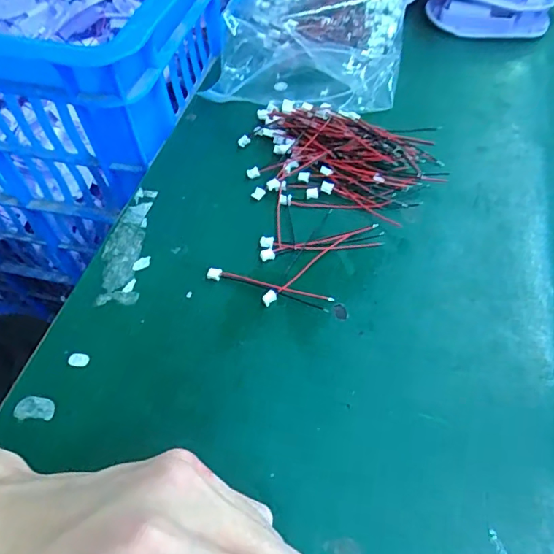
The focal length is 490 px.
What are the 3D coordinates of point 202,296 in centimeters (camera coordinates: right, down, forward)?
(-4.1, 1.1, 26.8)

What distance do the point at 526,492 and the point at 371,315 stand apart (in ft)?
0.332

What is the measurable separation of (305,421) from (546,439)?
10.4 centimetres

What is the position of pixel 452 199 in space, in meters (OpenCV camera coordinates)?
(0.106, -0.047, 0.291)

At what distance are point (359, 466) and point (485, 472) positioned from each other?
53mm

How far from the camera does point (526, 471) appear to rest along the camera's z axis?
8.06 inches

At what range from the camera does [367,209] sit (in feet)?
0.955

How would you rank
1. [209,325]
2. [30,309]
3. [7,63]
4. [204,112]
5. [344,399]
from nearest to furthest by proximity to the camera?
1. [344,399]
2. [209,325]
3. [7,63]
4. [204,112]
5. [30,309]

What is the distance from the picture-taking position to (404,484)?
0.679 feet

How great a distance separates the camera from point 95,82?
0.956ft

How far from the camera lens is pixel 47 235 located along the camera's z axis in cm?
46.6

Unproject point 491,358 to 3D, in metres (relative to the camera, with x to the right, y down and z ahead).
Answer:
(0.104, 0.040, 0.236)

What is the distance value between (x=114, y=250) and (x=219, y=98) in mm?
145

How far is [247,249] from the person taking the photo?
28.1cm

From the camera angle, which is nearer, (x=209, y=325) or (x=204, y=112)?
(x=209, y=325)

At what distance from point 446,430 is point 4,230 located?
44.8 centimetres

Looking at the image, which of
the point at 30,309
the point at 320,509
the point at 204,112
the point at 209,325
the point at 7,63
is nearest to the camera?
the point at 320,509

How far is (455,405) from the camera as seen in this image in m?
0.223

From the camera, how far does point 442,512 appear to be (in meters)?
0.200

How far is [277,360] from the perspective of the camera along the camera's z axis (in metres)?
0.242

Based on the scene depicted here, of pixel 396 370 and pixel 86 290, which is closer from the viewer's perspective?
pixel 396 370

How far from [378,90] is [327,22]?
0.216ft
